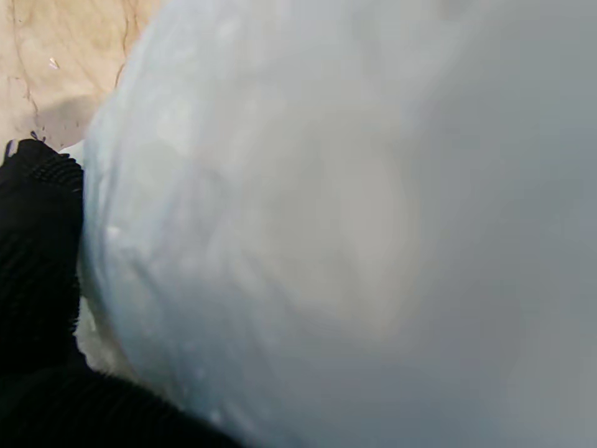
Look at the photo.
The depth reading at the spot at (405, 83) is 7.0cm.
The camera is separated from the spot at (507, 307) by 6.4cm.
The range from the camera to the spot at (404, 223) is 6.8cm.
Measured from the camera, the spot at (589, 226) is 6.3cm away.
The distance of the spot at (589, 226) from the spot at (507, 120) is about 2.4cm.
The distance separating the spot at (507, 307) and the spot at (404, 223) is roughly 2.4cm.
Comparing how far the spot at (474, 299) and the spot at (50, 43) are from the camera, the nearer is the spot at (474, 299).
